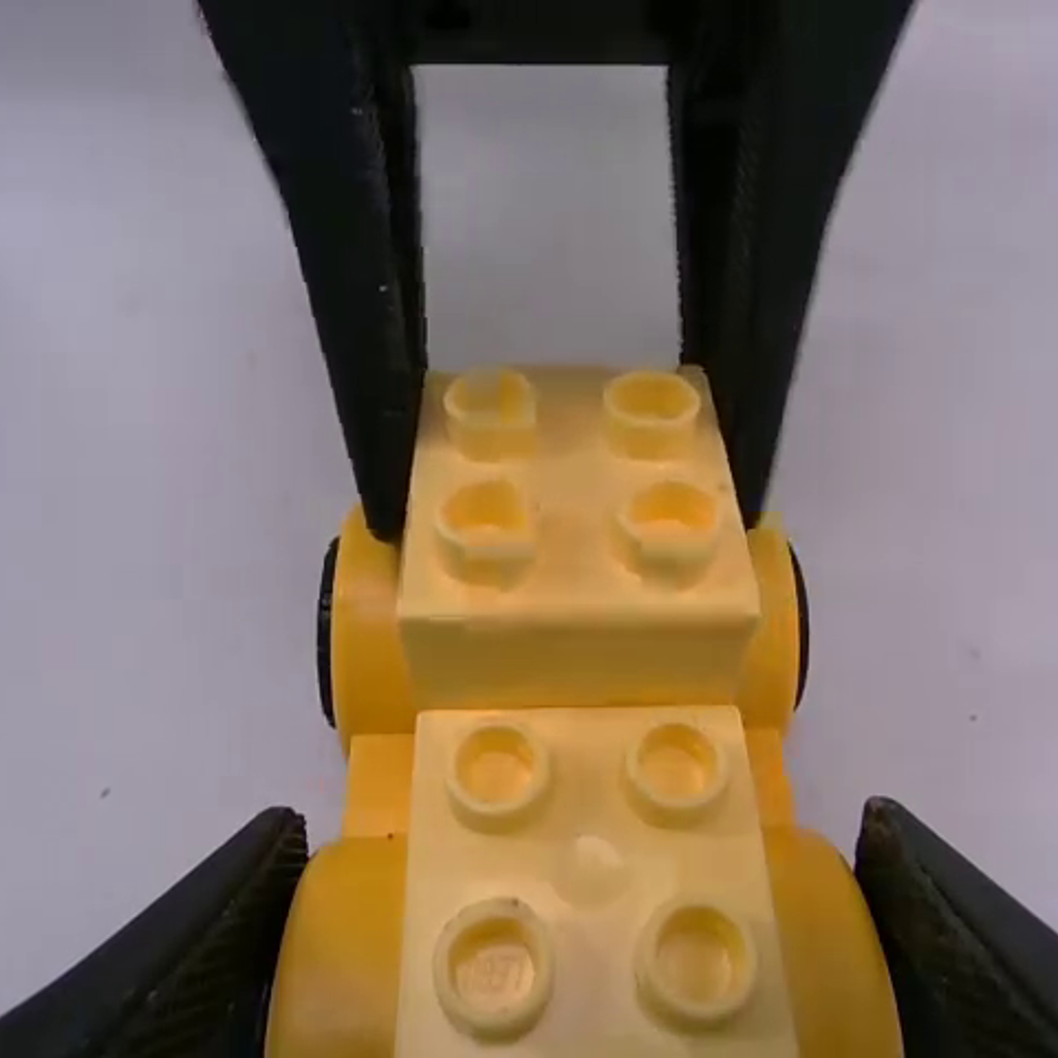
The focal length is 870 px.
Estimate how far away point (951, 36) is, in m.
0.28
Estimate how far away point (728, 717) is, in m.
0.08
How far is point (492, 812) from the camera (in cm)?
7.4
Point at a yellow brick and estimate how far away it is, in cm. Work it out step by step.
Location: (587, 915)
Endpoints: (408, 882), (768, 882)
Size in pixels = 768 − 408 = 360 px
Actual size ≈ 3.0 cm
Depth = focal length × actual size / size in pixels = 870 × 3.0 / 360 = 7.2 cm
